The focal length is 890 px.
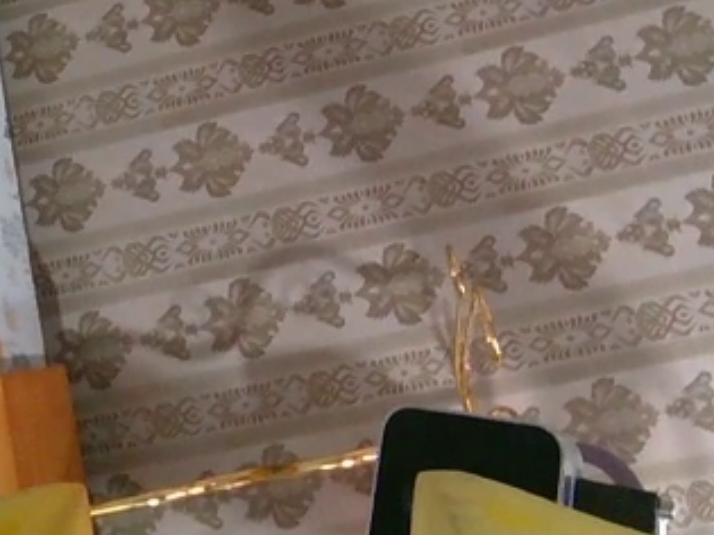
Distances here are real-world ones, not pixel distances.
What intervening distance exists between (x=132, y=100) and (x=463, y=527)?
0.74 m

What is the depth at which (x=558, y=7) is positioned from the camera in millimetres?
765

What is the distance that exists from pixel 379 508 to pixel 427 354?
543 millimetres

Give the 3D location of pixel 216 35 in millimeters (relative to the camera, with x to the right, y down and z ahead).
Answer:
(-127, -210, 776)

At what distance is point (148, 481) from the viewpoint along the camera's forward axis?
0.75m

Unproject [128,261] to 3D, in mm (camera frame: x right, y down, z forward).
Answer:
(-203, -5, 765)

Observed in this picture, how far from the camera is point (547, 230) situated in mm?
755

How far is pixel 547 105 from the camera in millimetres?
761

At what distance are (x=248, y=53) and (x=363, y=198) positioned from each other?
16.7 cm

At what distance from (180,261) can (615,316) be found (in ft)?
1.19

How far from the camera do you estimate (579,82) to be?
761 mm

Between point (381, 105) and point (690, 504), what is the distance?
39.9cm

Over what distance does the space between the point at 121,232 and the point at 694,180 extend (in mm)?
483

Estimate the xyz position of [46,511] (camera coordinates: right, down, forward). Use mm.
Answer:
(-29, 23, 81)

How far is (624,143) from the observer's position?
75.7cm

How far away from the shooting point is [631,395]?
0.74 meters

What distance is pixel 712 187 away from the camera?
75.3cm

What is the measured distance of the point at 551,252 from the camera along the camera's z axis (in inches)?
29.67
